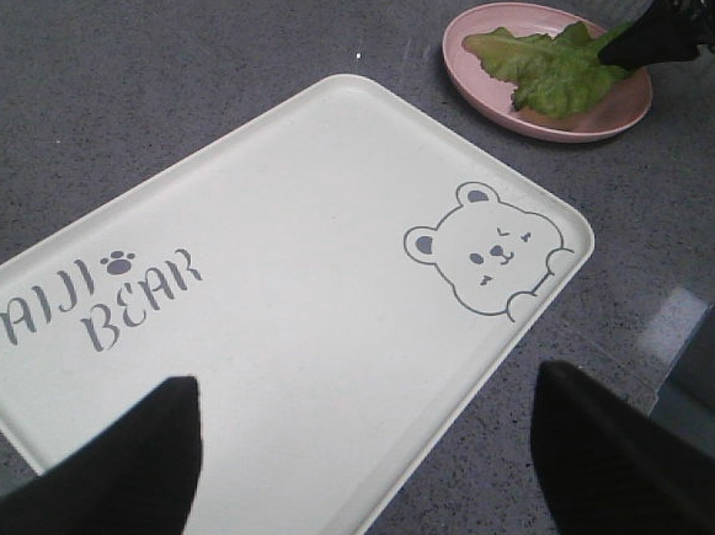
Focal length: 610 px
| forward end effector travel left to the tray seen at (x=302, y=266) | 28.7 centimetres. |
| lateral move to align with the tray seen at (x=302, y=266) | 3.8 centimetres left. |
